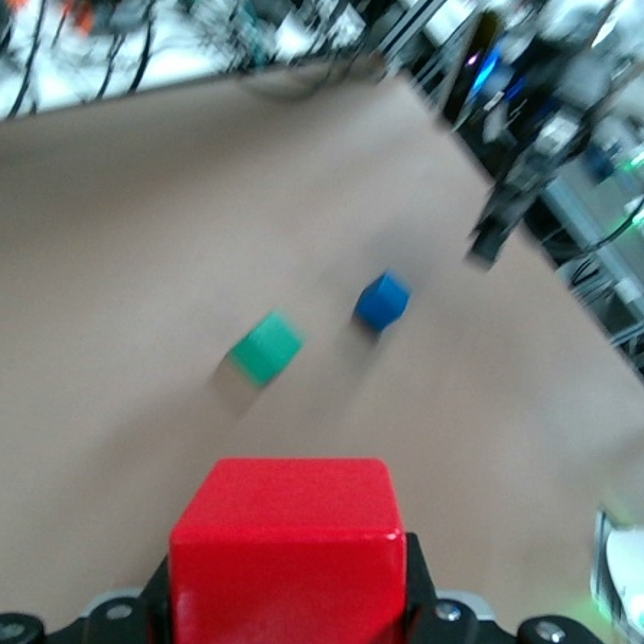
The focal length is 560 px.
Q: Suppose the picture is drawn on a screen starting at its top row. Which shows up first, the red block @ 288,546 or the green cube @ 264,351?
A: the green cube
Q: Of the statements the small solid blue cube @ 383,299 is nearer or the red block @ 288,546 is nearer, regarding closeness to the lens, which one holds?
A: the red block is nearer
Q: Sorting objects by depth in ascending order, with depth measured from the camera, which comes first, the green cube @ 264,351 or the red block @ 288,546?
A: the red block
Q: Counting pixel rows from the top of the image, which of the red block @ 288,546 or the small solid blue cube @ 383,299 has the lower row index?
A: the small solid blue cube
